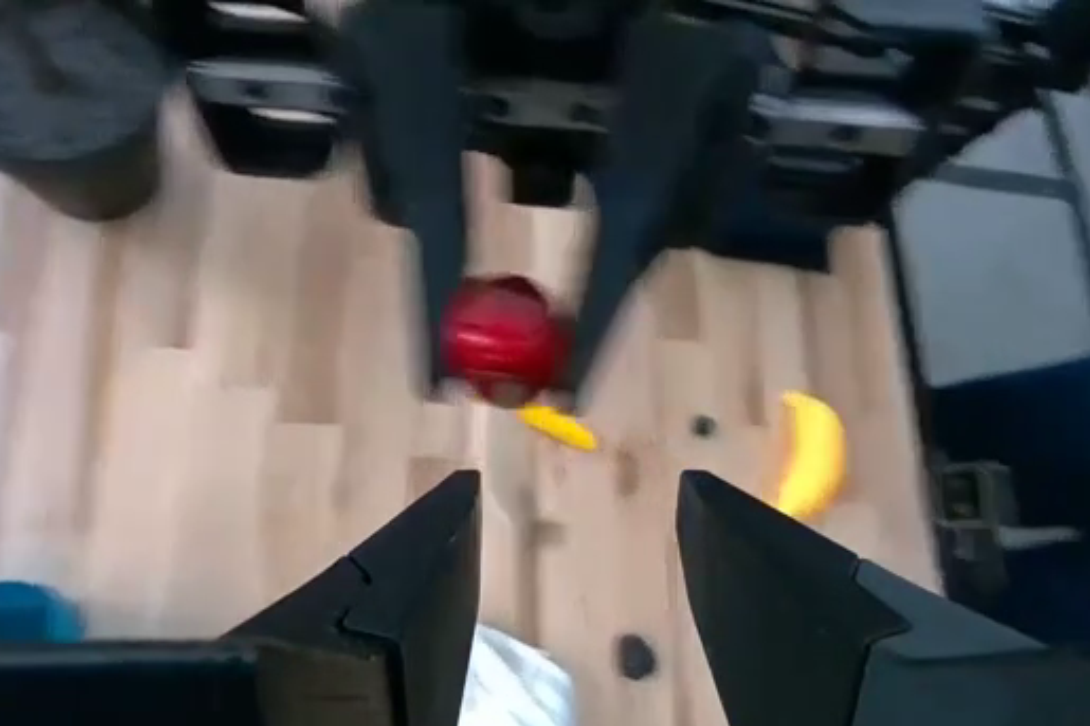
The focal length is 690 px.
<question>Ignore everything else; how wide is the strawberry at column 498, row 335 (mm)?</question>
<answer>22</answer>
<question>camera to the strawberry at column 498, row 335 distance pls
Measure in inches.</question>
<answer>4.6</answer>
